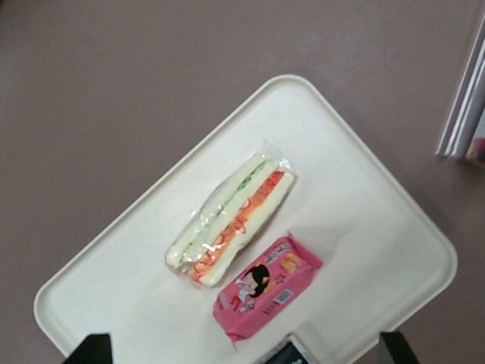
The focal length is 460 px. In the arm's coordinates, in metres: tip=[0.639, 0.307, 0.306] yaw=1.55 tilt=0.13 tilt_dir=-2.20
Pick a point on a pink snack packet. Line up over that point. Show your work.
Pink snack packet: pixel (279, 275)
Going straight down, the gripper lands at: (302, 216)
Gap right in the image ≈ -0.019 m
Gap up in the image ≈ -0.047 m
Image right, in the arm's axes = (cos(yaw), sin(yaw)) = (cos(1.55), sin(1.55)) = (0.021, 1.000)
Image up, in the arm's axes = (-sin(yaw), cos(yaw)) = (-1.000, 0.021)
Move = gap right × image right + gap up × image up = -0.019 × (0.021, 1.000) + (-0.047) × (-1.000, 0.021) = (0.047, -0.020) m
New position = tip + move = (0.639, 0.307) + (0.047, -0.020) = (0.686, 0.287) m
Distance to move = √(0.047² + (-0.020)²) = 0.051 m
Lined up before moving (within 0.02 m)? 0.051 ≥ 0.02, so no
